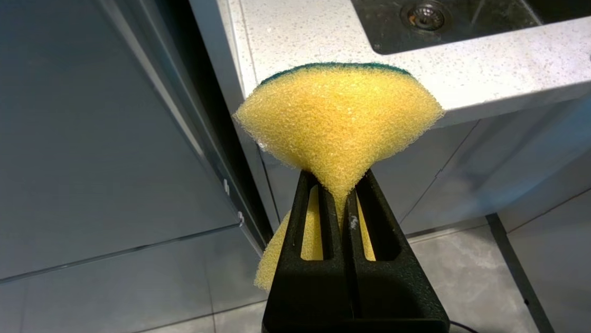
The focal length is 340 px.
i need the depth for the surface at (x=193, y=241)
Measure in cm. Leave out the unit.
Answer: 41.5
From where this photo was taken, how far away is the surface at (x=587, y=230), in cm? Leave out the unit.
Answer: 74.1
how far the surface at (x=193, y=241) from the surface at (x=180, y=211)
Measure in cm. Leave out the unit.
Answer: 10.1
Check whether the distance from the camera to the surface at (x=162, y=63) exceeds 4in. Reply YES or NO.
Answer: YES
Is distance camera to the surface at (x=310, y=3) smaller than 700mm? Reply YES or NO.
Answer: YES
